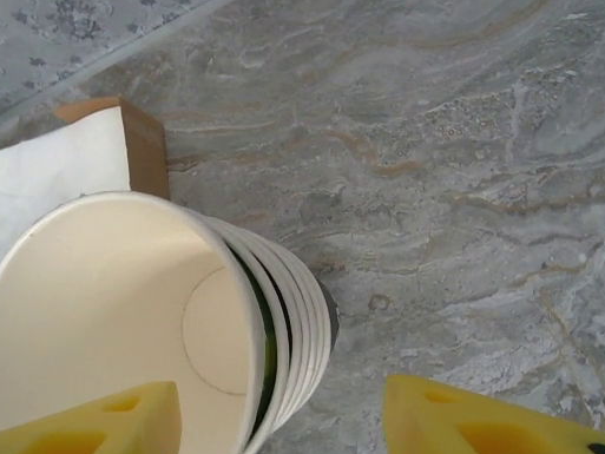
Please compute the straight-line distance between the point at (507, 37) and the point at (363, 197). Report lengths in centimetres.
14.4 cm
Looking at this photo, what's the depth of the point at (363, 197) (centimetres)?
32.2 cm
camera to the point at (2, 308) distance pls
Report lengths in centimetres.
13.4 cm
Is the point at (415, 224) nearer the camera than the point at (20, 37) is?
yes
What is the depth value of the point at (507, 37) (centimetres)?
31.5 cm
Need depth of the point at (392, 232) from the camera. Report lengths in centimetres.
31.4 cm
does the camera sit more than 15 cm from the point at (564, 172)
yes
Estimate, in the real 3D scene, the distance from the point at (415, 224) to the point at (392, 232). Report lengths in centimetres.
1.6 cm
